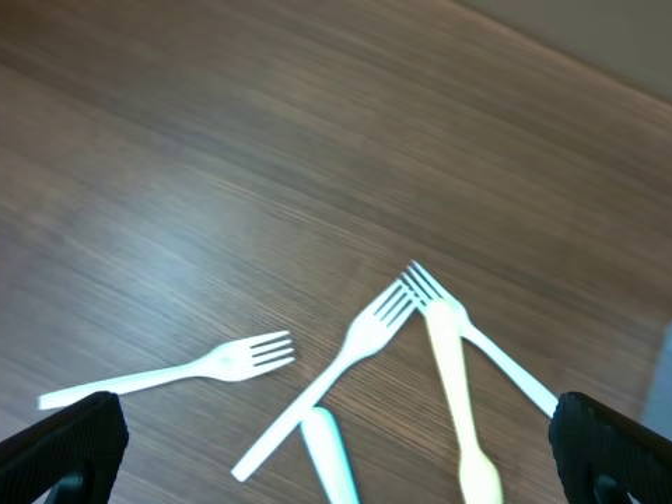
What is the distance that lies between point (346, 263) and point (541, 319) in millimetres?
155

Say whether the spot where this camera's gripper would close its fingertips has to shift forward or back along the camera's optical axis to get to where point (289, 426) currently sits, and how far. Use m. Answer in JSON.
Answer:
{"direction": "forward", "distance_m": 0.209}

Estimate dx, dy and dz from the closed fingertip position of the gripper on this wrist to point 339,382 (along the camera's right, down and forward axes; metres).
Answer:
(0.002, 0.057, 0.222)

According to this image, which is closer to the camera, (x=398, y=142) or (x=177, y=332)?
(x=177, y=332)

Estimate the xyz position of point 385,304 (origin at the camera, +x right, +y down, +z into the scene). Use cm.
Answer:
(3.7, 3.9, 33.7)

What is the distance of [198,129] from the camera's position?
37.6 cm

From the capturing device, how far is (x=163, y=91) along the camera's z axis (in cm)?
38.6

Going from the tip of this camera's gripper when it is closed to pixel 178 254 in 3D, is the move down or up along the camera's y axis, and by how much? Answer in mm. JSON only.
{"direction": "up", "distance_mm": 32}

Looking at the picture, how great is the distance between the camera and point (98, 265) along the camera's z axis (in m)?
0.332

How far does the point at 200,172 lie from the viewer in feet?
1.190

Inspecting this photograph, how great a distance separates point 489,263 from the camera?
1.167 ft

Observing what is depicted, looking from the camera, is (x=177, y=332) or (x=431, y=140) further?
(x=431, y=140)

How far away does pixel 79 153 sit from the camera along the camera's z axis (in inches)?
14.18

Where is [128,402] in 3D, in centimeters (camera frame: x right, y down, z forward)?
(-13.9, 10.0, 30.3)

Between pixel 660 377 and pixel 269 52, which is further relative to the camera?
pixel 269 52

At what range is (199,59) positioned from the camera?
39.9 cm

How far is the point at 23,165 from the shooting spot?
353mm

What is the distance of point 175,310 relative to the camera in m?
0.325

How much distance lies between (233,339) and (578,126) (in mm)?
352

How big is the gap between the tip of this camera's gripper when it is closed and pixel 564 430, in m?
0.046

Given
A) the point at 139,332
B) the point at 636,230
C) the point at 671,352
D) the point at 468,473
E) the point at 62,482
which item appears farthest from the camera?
the point at 636,230

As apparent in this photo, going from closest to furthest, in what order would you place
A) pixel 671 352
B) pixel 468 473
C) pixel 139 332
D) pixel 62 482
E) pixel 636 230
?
1. pixel 62 482
2. pixel 468 473
3. pixel 139 332
4. pixel 671 352
5. pixel 636 230

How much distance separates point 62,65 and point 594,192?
468 millimetres

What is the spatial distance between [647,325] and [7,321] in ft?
1.547

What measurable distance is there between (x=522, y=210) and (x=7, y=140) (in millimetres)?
418

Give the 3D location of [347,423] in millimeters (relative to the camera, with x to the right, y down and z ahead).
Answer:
(8, 117, 309)

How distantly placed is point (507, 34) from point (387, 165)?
196 millimetres
